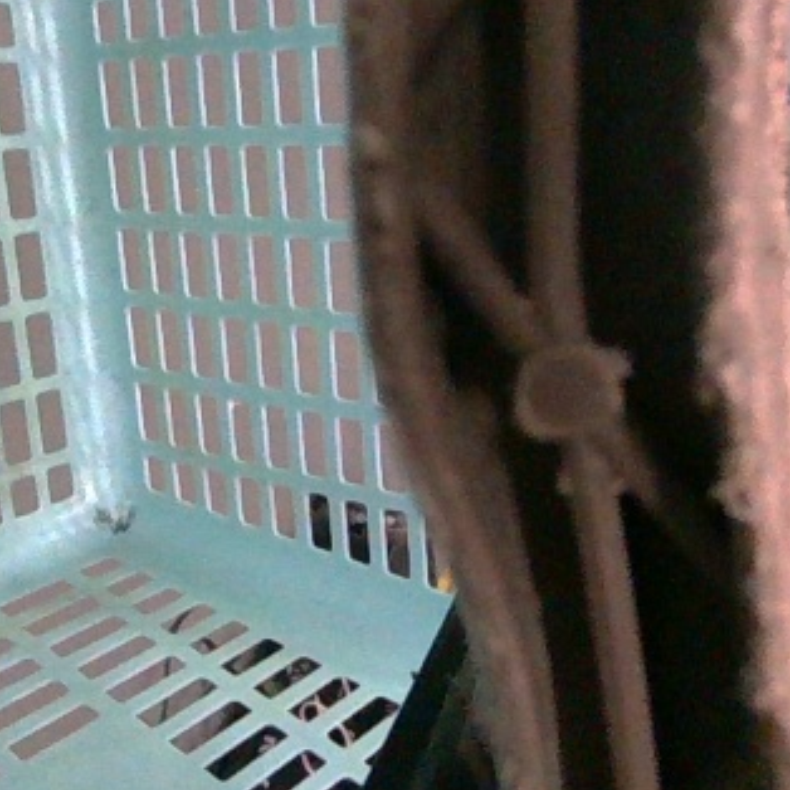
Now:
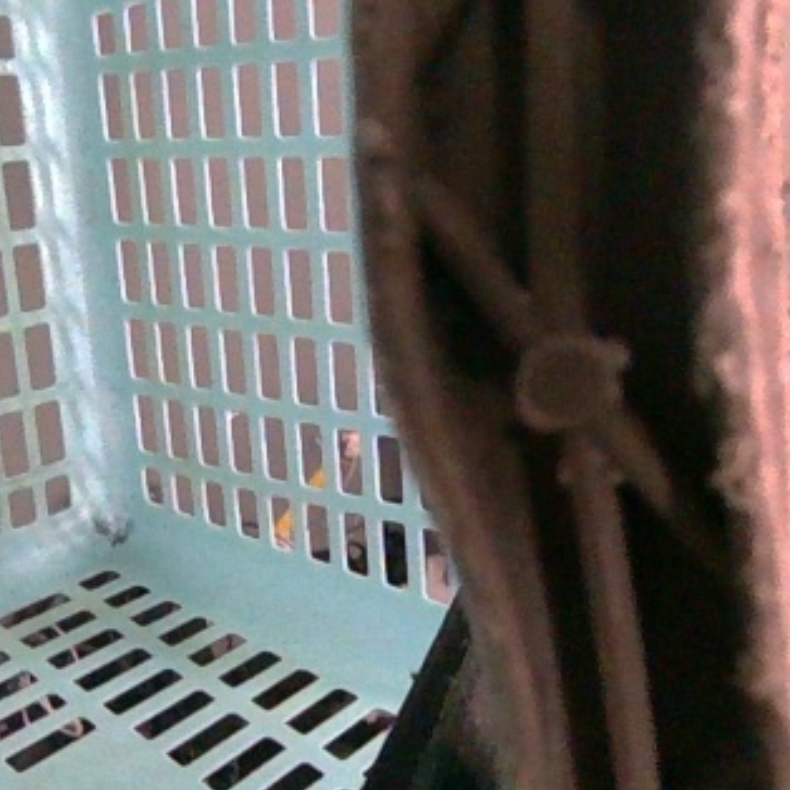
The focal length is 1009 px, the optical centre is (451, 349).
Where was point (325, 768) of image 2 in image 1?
[328, 756]
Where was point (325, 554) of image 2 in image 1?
[327, 543]
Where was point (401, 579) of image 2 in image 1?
[403, 568]
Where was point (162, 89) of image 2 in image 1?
[163, 77]
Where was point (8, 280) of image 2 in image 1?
[9, 269]
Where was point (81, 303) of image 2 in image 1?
[82, 291]
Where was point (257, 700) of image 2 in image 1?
[260, 688]
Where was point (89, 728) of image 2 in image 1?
[93, 715]
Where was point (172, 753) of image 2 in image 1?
[175, 741]
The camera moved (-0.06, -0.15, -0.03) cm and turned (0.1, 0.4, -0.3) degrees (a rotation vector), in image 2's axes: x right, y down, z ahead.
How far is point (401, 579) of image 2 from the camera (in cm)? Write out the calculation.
In image 1: (403, 568)
Lens distortion: small
Without the rotation = (403, 568) rotated by (-0.1, -0.4, 0.3) degrees = (395, 570)
Disparity in y = 570 - 579 = -9 px, too small to triangulate
Estimated depth ≈ 30.8 cm
